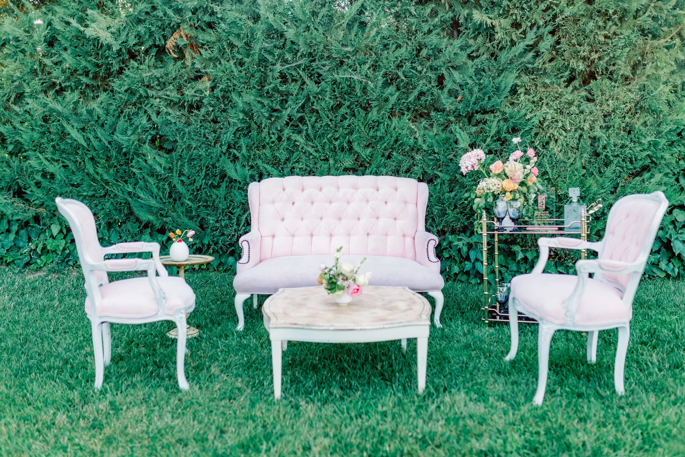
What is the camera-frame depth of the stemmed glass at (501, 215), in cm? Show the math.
Edges: (500, 200), (500, 230)
Real size parallel to the image plane: about 24.6 cm
Apparent size = 230 - 200 = 30 px
Focal length: about 460 px
Distance = focal length * real size / apparent size = 460 * 24.6 / 30 = 377.2 cm
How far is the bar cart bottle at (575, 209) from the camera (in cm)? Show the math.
Edges: (578, 187), (568, 232)
Real size parallel to the image plane: about 37.4 cm
Apparent size = sqrt((578 - 568)^2 + (232 - 187)^2) = 46 px
Distance = focal length * real size / apparent size = 460 * 37.4 / 46 = 374.0 cm
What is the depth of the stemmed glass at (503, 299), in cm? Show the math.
Edges: (503, 282), (500, 312)
Real size parallel to the image plane: about 25.3 cm
Apparent size = sqrt((503 - 500)^2 + (312 - 282)^2) = 30 px
Distance = focal length * real size / apparent size = 460 * 25.3 / 30 = 387.9 cm
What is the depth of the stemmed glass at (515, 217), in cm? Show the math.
Edges: (514, 200), (513, 230)
Real size parallel to the image plane: about 23.7 cm
Apparent size = sqrt((514 - 513)^2 + (230 - 200)^2) = 30 px
Distance = focal length * real size / apparent size = 460 * 23.7 / 30 = 363.4 cm
